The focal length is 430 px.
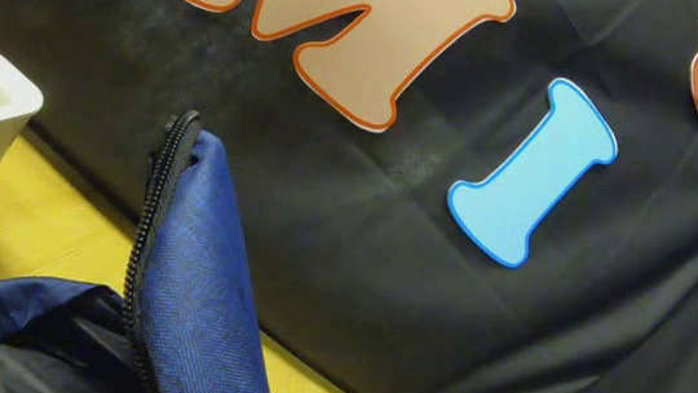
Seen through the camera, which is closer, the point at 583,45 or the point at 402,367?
the point at 583,45

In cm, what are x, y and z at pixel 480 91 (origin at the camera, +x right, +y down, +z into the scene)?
(17.9, -16.3, 52.6)

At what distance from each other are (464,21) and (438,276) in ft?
1.316

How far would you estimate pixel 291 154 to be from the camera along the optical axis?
530 mm

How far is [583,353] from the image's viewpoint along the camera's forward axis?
2.070ft

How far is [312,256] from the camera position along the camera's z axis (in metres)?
0.564

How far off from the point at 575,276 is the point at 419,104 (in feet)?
1.316

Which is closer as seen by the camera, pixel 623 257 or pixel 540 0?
pixel 540 0

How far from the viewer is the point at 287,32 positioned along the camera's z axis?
0.480 m

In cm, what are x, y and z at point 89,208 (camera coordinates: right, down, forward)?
(-36.8, 1.0, 51.0)

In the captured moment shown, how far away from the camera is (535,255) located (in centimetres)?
58.7

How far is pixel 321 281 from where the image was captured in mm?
574

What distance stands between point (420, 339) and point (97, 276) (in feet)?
1.561

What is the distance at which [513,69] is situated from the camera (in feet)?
1.708

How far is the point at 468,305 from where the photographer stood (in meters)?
0.593

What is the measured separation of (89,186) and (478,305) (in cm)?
63.5

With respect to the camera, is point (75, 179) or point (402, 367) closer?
point (75, 179)

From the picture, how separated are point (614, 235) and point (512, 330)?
254mm

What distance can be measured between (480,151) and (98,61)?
0.545 meters

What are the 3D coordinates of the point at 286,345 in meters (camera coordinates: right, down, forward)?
(-0.095, 0.266, 0.608)

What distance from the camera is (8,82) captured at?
0.726 feet
